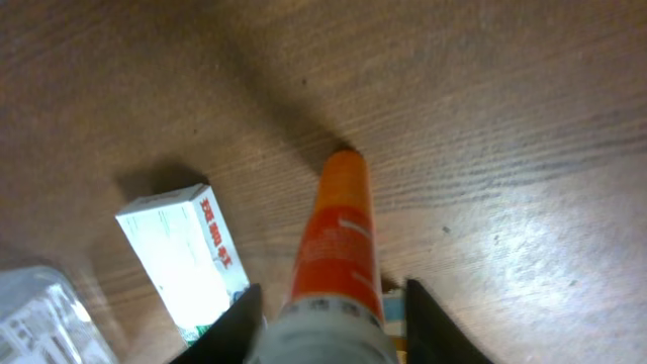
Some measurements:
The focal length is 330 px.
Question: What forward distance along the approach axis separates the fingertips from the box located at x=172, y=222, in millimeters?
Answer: About 87 millimeters

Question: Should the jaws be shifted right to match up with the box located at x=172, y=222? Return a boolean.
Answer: False

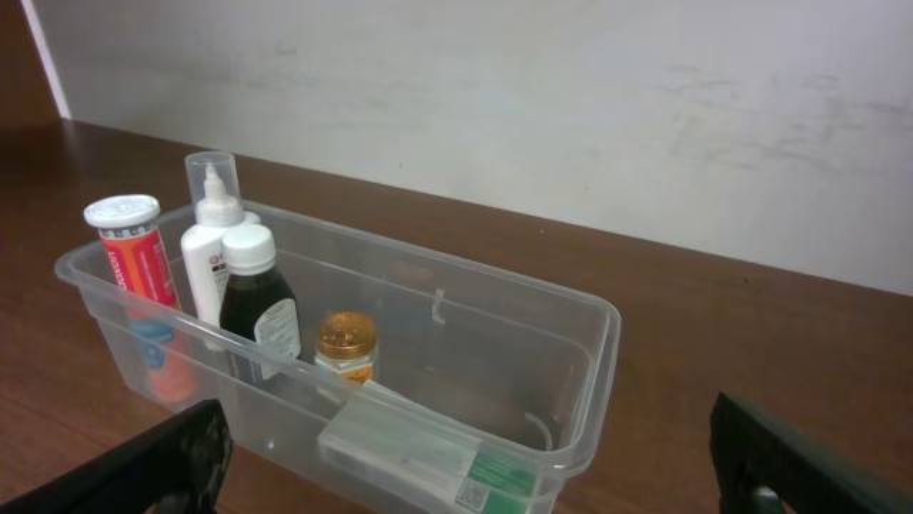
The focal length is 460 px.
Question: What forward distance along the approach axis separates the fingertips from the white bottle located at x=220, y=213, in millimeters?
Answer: About 224 millimeters

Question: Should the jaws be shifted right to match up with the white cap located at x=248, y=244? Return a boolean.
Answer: False

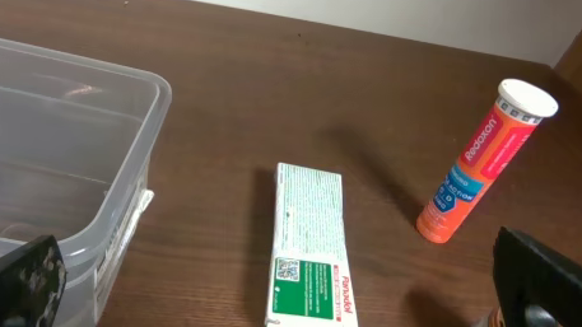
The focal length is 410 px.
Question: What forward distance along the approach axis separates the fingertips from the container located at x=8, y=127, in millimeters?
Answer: About 170 millimeters

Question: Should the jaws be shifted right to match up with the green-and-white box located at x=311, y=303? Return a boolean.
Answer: True

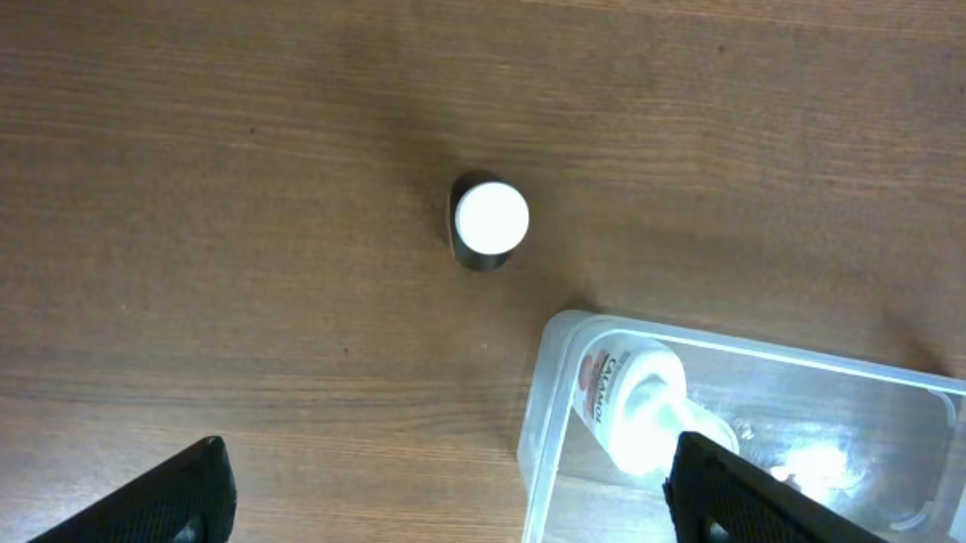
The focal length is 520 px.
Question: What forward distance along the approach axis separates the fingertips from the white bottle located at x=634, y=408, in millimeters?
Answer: About 111 millimeters

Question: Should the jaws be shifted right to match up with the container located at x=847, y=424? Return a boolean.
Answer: True

